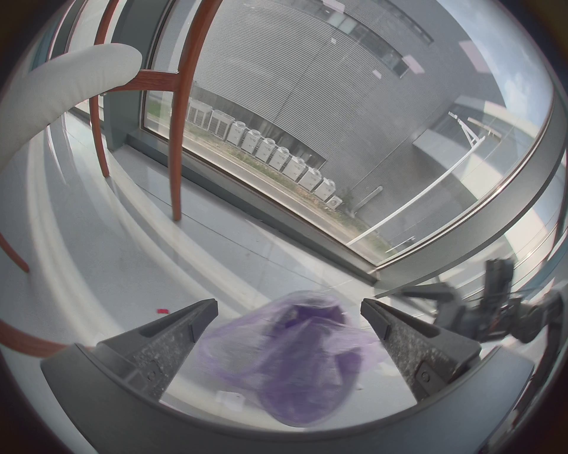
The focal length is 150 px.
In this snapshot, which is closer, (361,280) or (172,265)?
(172,265)

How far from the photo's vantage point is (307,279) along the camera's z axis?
1.865ft

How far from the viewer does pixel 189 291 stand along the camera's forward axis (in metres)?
0.342

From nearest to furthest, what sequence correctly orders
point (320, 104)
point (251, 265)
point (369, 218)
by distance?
point (320, 104), point (251, 265), point (369, 218)

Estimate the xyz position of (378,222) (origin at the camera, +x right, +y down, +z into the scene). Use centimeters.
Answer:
(39.8, -2.1, 58.2)

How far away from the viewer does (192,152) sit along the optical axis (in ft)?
1.685

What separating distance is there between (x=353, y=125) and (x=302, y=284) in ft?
1.800

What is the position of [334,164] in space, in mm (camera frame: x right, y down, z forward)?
(164, -204, 466)

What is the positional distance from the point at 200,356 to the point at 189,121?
2.337 feet

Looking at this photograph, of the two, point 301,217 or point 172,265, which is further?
point 301,217

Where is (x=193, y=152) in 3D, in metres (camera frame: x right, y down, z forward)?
(-0.355, -0.294, 0.514)

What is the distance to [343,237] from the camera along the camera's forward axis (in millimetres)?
685

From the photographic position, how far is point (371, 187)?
49.0cm

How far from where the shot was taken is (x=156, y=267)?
32.2cm

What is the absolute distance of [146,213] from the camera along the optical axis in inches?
14.63

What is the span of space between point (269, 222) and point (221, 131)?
373 millimetres

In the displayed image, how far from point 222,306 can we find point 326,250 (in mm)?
462

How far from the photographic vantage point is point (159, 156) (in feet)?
1.511

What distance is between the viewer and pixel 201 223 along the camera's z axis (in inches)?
18.23

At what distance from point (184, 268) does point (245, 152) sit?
0.415m

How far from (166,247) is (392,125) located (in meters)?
0.731

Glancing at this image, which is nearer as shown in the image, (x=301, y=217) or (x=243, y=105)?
(x=243, y=105)

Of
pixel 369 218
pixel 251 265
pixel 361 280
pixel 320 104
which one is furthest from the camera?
pixel 361 280
